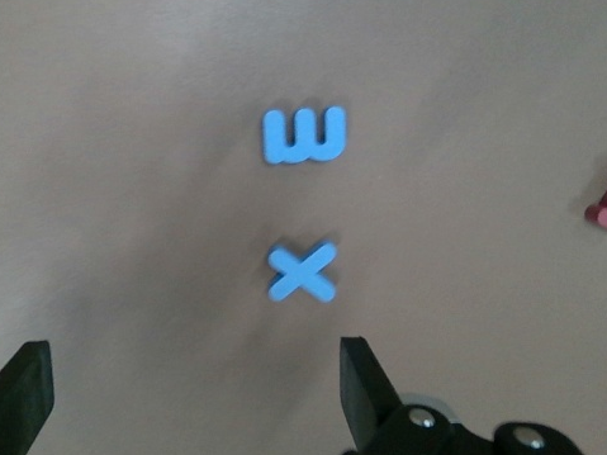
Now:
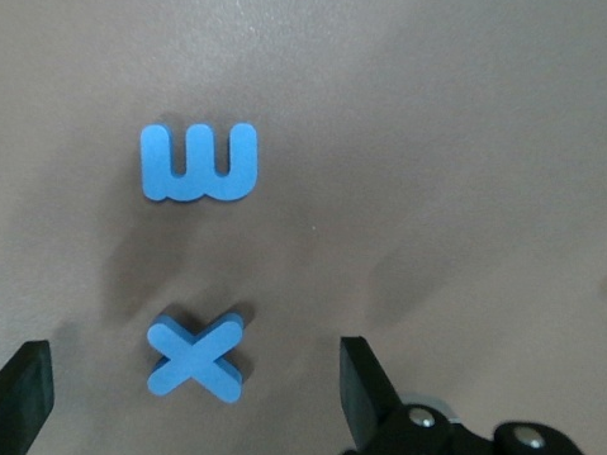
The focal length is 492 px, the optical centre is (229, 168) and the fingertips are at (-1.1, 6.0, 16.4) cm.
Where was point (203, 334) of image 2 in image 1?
[308, 254]
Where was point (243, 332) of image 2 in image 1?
[336, 251]
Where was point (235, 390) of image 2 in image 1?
[330, 292]
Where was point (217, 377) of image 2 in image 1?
[318, 284]
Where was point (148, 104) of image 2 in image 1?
[266, 95]
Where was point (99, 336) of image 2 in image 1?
[233, 261]
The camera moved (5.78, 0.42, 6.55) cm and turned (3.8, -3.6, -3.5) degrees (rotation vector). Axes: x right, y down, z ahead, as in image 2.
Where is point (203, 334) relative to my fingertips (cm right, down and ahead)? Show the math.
Same point in image 1: (308, 254)
Lens distortion: small
With the camera's turn undone = (308, 254) rotated by (-3.8, 3.6, 3.5) degrees = (335, 295)
Parallax in x = 335 − 203 = 132 px
Pixels from centre = 335 − 229 = 106 px
Depth = (focal length × move right − pixels from centre × move ahead) ÷ parallax = (492 × 5.78 − 106 × 6.55) ÷ 132 = (2843.76 − 694.3) ÷ 132 = 2149.46 ÷ 132 = 16.3 cm
Right of the camera = (x − centre x) × depth ÷ focal length = (203 − 229) × 16.3 ÷ 492 = -0.9 cm
Down from the camera = (y − centre y) × depth ÷ focal length = (334 − 168) × 16.3 ÷ 492 = 5.5 cm
From the fingertips = (right, down, depth) − fingertips = (-0.9, 5.5, 16.3) − (-1.1, 6.0, 16.4) = (0.2, -0.5, -0.1) cm
Between the fingers? yes
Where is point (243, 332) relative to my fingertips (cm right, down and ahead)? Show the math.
Same point in image 1: (336, 251)
Lens distortion: small
With the camera's turn undone = (336, 251) rotated by (-3.8, 3.6, 3.5) degrees = (364, 294)
Parallax in x = 364 − 243 = 121 px
Pixels from centre = 364 − 229 = 135 px
Depth = (focal length × move right − pixels from centre × move ahead) ÷ parallax = (492 × 5.78 − 135 × 6.55) ÷ 121 = (2843.76 − 884.25) ÷ 121 = 1959.51 ÷ 121 = 16.2 cm
Right of the camera = (x − centre x) × depth ÷ focal length = (243 − 229) × 16.2 ÷ 492 = 0.5 cm
Down from the camera = (y − centre y) × depth ÷ focal length = (332 − 168) × 16.2 ÷ 492 = 5.4 cm
From the fingertips = (right, down, depth) − fingertips = (0.5, 5.4, 16.2) − (-1.1, 6.0, 16.4) = (1.6, -0.6, -0.2) cm
Between the fingers? yes
